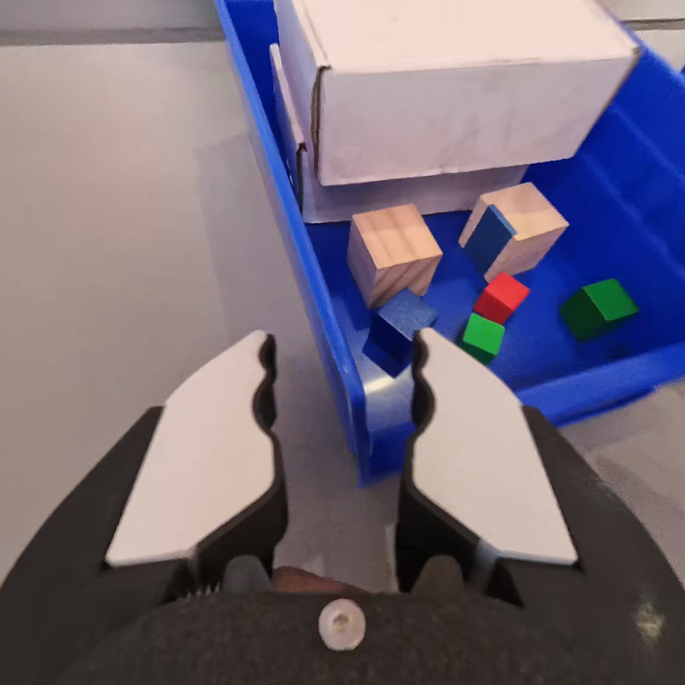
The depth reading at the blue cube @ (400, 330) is 196 mm.
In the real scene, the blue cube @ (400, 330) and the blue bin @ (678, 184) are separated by 162 mm, point to point.
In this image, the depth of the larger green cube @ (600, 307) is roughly 215 mm.
